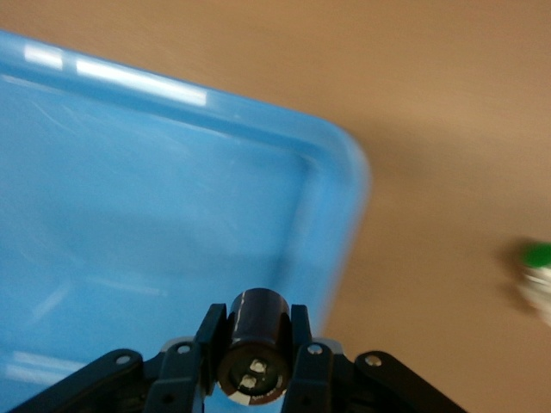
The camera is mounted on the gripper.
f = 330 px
The scene depth at the spot at column 319, row 21 is 0.193 m.
Out of the spot at column 508, row 355 and the spot at column 325, row 234, closest to the camera is the spot at column 325, row 234.
The estimated depth of the spot at column 108, row 132 from the camera is 0.206 m.
